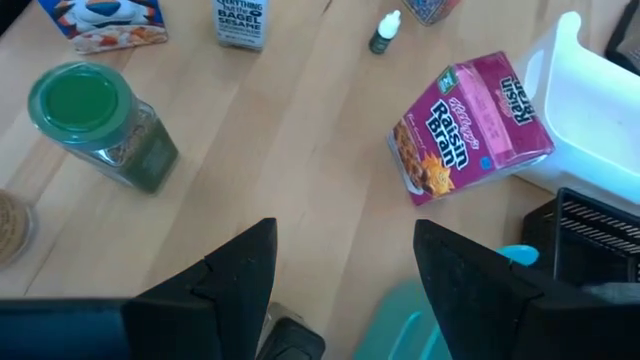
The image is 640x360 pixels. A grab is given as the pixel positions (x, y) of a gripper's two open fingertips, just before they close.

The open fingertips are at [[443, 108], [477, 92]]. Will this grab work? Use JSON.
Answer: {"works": false, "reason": "too_narrow"}

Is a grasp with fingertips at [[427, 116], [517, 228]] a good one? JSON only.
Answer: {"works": false, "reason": "slips"}

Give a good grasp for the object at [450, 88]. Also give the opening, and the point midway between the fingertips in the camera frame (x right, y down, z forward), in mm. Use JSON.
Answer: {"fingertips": [[421, 78], [510, 184]], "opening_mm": 90, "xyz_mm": [97, -32, 212]}

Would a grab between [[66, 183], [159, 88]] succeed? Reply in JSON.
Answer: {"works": true}

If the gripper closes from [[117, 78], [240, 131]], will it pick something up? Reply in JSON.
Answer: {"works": false, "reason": "slips"}

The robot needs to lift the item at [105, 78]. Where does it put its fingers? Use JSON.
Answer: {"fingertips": [[49, 165], [157, 90]]}

